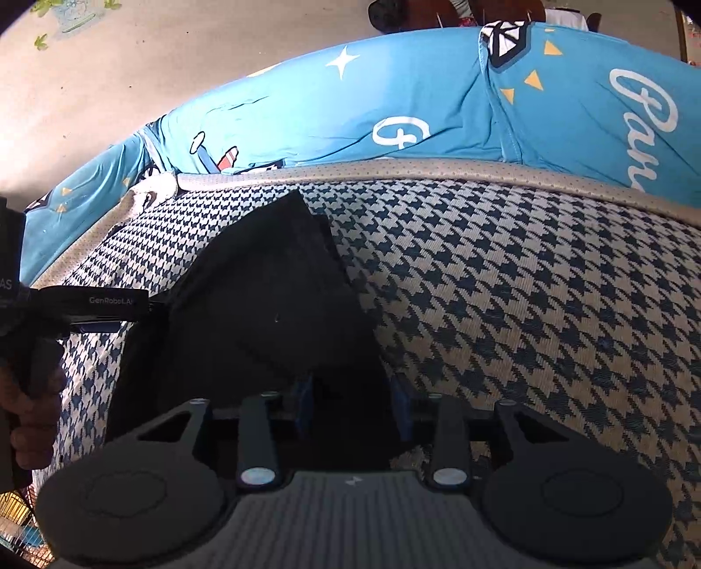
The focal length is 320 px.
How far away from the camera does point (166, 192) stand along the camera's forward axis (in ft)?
1.835

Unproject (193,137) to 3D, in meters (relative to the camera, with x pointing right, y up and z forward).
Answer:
(-0.321, 0.333, 0.538)

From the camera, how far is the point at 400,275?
23.1 centimetres

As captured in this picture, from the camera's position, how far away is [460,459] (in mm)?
61

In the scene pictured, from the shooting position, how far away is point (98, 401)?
8.51 inches

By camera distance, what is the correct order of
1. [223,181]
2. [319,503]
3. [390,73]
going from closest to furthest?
[319,503], [390,73], [223,181]

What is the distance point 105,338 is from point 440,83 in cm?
45.8

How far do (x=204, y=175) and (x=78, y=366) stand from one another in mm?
421

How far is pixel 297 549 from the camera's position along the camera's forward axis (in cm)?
3.9

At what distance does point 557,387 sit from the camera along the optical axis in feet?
0.465

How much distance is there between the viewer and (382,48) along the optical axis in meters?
0.303

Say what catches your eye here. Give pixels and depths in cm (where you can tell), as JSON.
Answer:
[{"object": "bed", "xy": [547, 307], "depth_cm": 17.6}, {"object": "black cloth", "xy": [272, 314]}]

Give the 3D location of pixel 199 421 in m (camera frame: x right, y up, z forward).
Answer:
(-0.039, -0.030, 0.073)

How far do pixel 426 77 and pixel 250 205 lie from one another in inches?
10.73

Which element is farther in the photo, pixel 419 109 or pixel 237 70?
pixel 237 70

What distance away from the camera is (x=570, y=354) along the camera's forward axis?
15.0cm

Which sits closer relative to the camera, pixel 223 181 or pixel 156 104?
pixel 223 181

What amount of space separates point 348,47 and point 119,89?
2.860ft
